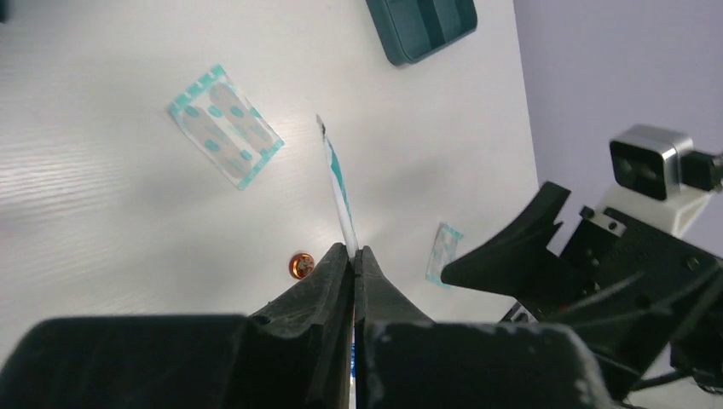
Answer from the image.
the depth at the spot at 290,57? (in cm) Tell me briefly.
The spot at 290,57 lies at roughly 36.2cm from the camera.
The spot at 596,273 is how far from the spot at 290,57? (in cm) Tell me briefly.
Measured in 3D, the distance from the spot at 290,57 to the spot at 596,273 is 32.1cm.
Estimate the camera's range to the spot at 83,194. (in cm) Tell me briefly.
Relative to the camera, the spot at 83,194 sits at a depth of 24.6cm.
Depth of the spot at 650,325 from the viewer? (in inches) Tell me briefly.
In camera coordinates, the spot at 650,325 has a depth of 8.0in.
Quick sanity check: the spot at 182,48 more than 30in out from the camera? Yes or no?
no
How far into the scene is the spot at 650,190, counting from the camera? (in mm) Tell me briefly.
The spot at 650,190 has a depth from the camera of 241mm.
